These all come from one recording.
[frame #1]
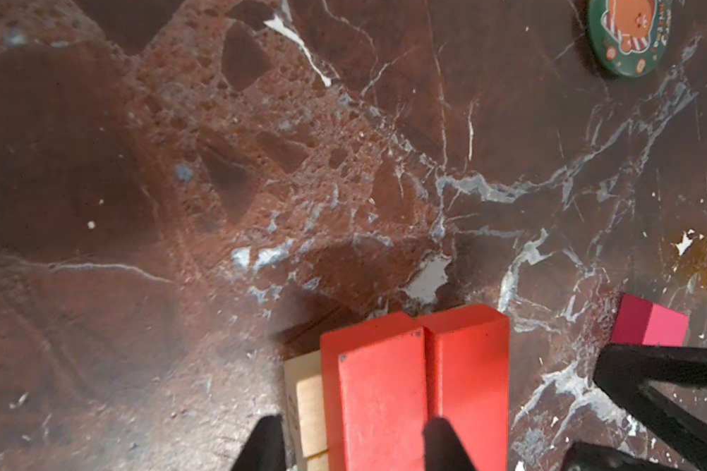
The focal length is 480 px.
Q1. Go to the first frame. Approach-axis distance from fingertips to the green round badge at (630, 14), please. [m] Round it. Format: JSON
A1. {"result_m": 0.15}

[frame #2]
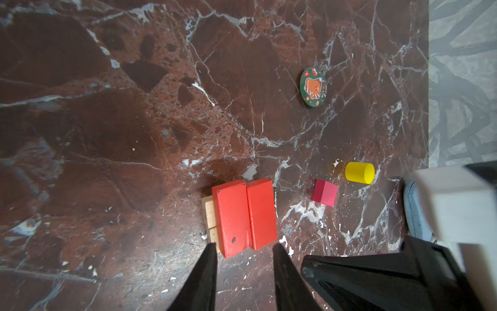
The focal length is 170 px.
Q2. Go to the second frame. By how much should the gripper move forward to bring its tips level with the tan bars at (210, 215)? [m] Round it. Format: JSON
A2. {"result_m": 0.06}

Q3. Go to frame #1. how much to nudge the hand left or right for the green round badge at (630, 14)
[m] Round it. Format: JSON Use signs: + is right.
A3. {"right_m": 0.12}

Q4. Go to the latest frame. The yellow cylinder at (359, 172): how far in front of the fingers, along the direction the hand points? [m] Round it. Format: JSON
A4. {"result_m": 0.17}

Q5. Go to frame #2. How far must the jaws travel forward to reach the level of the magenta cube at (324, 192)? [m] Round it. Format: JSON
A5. {"result_m": 0.13}

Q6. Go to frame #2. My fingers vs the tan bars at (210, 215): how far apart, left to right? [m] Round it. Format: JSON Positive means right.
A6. {"right_m": -0.03}

